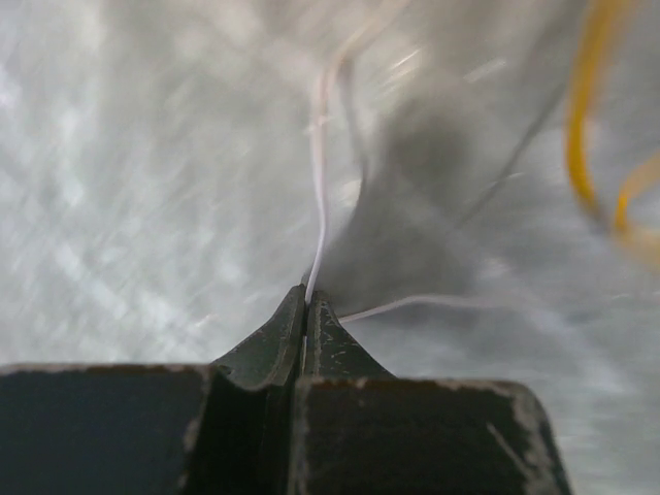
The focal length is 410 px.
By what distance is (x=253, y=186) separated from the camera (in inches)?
5.38

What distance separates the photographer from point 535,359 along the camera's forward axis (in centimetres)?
13.2

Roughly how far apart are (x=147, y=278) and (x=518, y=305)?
5.74 inches

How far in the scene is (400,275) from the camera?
13.4 cm

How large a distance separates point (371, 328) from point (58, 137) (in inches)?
5.52

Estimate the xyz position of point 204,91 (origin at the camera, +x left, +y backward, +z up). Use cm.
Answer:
(3.9, -12.7, 5.0)

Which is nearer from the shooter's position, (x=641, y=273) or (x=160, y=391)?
(x=160, y=391)

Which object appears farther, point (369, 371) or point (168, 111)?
point (168, 111)

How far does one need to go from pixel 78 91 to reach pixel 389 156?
4.44 inches

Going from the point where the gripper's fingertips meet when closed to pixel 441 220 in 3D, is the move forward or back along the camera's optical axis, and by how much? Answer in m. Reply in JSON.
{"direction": "back", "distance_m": 0.028}

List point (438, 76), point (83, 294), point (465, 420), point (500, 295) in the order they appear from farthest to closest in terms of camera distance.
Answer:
1. point (83, 294)
2. point (500, 295)
3. point (438, 76)
4. point (465, 420)

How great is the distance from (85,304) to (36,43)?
116 millimetres

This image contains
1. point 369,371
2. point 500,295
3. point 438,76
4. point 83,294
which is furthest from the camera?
point 83,294

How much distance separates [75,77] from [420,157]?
0.122m

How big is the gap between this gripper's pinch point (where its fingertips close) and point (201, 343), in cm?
6.6

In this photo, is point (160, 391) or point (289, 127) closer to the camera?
point (160, 391)

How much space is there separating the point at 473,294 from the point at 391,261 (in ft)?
0.093

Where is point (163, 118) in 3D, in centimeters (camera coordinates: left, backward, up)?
(5.6, -13.5, 4.5)

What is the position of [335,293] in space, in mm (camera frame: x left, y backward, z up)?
(-3, -146, -16)

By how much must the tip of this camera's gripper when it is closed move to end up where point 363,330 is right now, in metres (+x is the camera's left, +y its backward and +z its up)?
(-0.019, 0.000, -0.012)

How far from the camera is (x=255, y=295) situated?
0.520 ft

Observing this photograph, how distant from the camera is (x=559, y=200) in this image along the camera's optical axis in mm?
108

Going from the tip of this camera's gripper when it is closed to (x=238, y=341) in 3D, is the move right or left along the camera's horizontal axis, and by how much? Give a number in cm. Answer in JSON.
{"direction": "left", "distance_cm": 3.3}

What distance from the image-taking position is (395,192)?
0.122m

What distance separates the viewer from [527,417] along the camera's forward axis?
0.032 meters

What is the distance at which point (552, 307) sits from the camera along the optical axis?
123mm

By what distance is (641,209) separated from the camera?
0.103m
